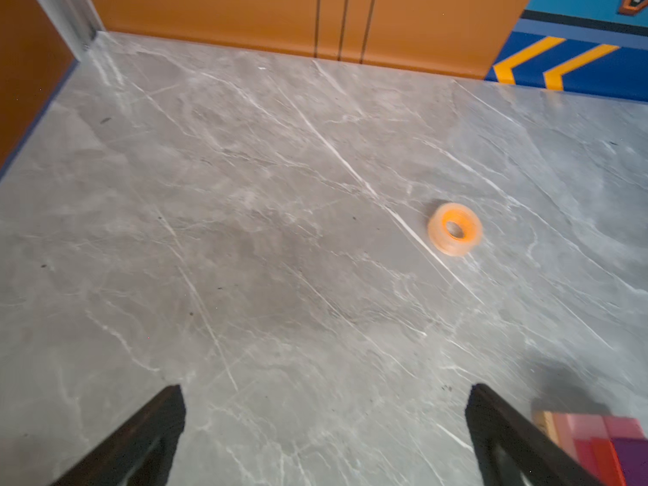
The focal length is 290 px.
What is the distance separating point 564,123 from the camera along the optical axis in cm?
40.8

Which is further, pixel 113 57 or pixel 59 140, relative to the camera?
pixel 113 57

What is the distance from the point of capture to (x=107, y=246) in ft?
0.91

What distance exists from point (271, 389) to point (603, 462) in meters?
0.23

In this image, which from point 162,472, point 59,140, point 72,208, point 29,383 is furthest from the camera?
point 59,140

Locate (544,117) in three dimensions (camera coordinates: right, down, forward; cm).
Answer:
(31.6, -16.8, 41.0)

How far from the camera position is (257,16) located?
1.336 feet

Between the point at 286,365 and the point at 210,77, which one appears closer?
the point at 286,365

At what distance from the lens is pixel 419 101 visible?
402 mm

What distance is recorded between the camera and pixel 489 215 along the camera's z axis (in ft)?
1.08

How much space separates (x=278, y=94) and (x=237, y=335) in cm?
29.1

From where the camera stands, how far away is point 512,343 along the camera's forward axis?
0.27 meters

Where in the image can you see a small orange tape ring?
(454, 227)

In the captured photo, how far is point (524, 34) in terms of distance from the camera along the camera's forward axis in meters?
0.41

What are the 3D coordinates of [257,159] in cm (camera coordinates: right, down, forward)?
(-7.7, -9.0, 33.6)

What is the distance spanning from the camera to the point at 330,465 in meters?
0.22

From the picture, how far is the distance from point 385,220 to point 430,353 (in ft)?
0.43

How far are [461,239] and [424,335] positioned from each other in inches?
3.92
